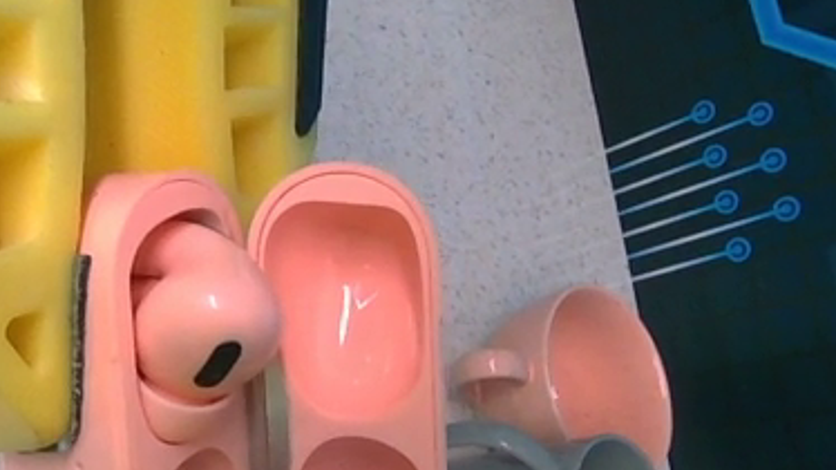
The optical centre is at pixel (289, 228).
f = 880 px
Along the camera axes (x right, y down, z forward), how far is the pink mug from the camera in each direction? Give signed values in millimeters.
(175, 88, 542)
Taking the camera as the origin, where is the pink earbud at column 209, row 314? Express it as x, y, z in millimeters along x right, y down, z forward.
(-8, 8, 85)
